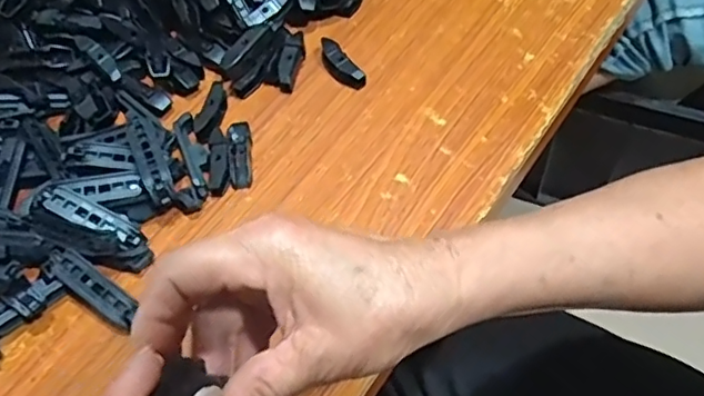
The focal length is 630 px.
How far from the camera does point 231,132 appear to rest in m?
0.460

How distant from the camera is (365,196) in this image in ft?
1.420

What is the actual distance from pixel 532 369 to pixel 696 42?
454 millimetres

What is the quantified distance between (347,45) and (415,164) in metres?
0.129

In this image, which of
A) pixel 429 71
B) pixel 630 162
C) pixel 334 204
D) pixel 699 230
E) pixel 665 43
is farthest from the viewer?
pixel 630 162

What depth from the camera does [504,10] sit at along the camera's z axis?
0.507 meters

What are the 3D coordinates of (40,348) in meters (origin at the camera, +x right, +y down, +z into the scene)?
(-0.197, 0.095, 0.397)

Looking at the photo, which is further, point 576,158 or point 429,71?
point 576,158

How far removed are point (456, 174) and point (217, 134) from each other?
17.6 centimetres

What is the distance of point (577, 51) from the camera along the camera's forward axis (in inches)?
18.79

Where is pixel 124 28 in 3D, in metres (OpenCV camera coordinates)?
(-0.184, -0.137, 0.508)

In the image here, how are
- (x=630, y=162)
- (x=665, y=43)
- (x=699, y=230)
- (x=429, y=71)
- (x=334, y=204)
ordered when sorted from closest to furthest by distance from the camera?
(x=699, y=230) → (x=334, y=204) → (x=429, y=71) → (x=665, y=43) → (x=630, y=162)

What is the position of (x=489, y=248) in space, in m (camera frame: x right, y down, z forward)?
(0.059, 0.022, 0.272)

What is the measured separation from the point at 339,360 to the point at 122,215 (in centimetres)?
24.0

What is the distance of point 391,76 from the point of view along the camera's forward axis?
0.488 metres

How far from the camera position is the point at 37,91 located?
0.467 m

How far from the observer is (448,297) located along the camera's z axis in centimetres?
26.0

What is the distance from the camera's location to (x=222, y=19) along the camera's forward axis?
517 mm

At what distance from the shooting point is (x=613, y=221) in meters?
0.289

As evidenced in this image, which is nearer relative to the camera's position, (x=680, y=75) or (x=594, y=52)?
(x=594, y=52)

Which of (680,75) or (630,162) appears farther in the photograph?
(630,162)

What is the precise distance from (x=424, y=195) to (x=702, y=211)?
17.8cm

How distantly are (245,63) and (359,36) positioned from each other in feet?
0.317
